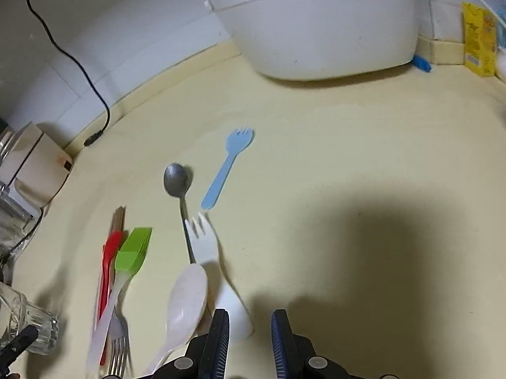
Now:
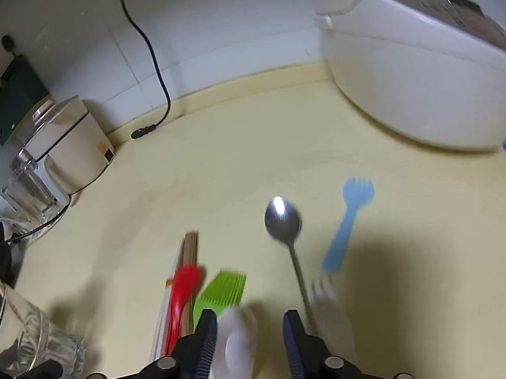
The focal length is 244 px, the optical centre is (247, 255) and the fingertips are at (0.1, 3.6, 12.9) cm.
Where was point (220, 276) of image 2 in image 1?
[133, 233]
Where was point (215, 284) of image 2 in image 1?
[130, 239]
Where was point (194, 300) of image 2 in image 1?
[117, 254]
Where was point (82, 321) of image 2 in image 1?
[56, 299]
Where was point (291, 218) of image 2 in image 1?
[178, 176]
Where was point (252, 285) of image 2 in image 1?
[165, 237]
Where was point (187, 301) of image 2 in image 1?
[112, 257]
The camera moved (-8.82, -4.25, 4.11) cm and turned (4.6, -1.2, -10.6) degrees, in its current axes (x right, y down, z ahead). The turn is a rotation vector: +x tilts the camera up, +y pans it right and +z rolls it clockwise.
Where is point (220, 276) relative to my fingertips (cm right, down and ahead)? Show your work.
Match in image 1: (133, 233)
Lens distortion: too large to triangulate
Estimated depth: about 20.3 cm
Right of the camera = (x - centre x) * depth / focal length = (220 - 247) * 20.3 / 244 = -2.2 cm
Down from the camera = (y - centre y) * depth / focal length = (276 - 255) * 20.3 / 244 = 1.7 cm
Offset = (right, down, depth) - fingertips = (-2.2, 1.7, 20.3) - (0.1, 3.6, 12.9) = (-2.3, -1.9, 7.4) cm
Between the fingers? no
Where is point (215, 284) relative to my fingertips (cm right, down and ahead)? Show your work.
Match in image 1: (130, 239)
Lens distortion: too large to triangulate
Estimated depth: about 19.6 cm
Right of the camera = (x - centre x) * depth / focal length = (215 - 247) * 19.6 / 244 = -2.6 cm
Down from the camera = (y - centre y) * depth / focal length = (284 - 255) * 19.6 / 244 = 2.3 cm
Offset = (right, down, depth) - fingertips = (-2.6, 2.3, 19.6) - (0.1, 3.6, 12.9) = (-2.7, -1.3, 6.7) cm
Between the fingers? no
